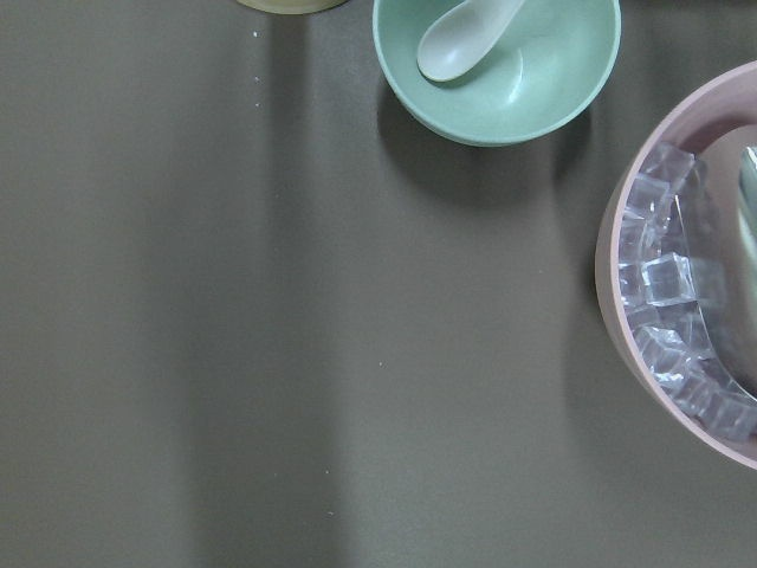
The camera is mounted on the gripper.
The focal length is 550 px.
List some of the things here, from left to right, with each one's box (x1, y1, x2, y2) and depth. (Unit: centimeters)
- light green bowl: [373, 0, 621, 146], 33.8 cm
- white spoon: [418, 0, 525, 82], 34.4 cm
- pink bowl: [595, 62, 757, 469], 28.0 cm
- clear ice cube: [619, 264, 645, 306], 28.9 cm
- clear ice cube: [619, 218, 660, 264], 29.2 cm
- clear ice cube: [625, 173, 673, 228], 29.2 cm
- clear ice cube: [626, 304, 662, 330], 28.8 cm
- clear ice cube: [634, 327, 687, 383], 28.2 cm
- clear ice cube: [641, 253, 695, 306], 29.1 cm
- clear ice cube: [641, 143, 695, 188], 29.5 cm
- clear ice cube: [672, 362, 718, 417], 27.8 cm
- clear ice cube: [699, 390, 757, 441], 27.4 cm

